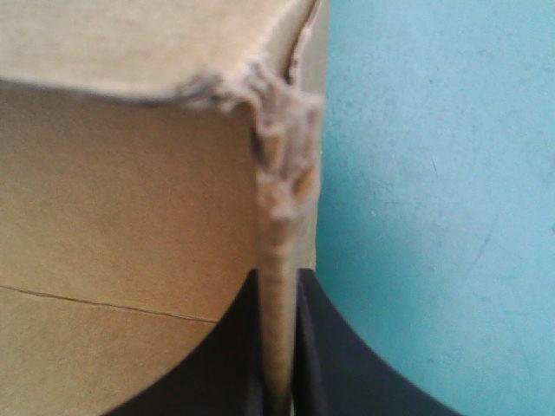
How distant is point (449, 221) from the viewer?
26.6 centimetres

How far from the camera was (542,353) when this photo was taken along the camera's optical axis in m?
0.251

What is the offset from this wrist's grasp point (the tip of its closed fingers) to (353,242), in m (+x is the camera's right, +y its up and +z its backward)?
(0.049, -0.003, -0.155)

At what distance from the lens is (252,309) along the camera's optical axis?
0.309 feet

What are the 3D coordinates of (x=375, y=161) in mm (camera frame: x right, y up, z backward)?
(65, 17, -279)

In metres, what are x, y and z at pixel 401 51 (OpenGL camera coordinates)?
(0.081, 0.089, -0.281)

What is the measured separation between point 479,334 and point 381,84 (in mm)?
166

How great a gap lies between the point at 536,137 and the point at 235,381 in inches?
10.17

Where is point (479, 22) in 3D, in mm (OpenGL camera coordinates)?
(128, 104, -272)

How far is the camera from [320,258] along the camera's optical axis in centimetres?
28.1

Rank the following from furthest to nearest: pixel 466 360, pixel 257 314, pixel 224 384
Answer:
pixel 466 360, pixel 257 314, pixel 224 384

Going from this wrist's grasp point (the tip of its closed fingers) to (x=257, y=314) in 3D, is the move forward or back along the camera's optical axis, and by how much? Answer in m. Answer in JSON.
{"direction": "back", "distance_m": 0.030}

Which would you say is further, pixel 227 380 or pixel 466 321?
pixel 466 321

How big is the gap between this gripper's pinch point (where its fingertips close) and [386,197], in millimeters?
170

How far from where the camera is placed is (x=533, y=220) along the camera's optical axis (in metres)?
0.256

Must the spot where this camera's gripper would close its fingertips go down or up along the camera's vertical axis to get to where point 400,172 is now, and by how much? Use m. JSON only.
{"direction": "up", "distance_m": 0.042}

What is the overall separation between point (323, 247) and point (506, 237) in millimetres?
110

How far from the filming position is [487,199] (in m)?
0.263

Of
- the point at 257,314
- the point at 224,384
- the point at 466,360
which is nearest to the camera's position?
the point at 224,384

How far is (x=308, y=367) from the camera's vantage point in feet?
0.252

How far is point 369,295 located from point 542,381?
10.7cm

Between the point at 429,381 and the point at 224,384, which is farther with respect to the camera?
the point at 429,381

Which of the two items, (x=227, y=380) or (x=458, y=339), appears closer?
(x=227, y=380)

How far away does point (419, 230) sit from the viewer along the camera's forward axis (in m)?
0.270

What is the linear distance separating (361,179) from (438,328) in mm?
102

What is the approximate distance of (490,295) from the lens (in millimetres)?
259

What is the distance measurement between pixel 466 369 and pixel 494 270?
0.062m
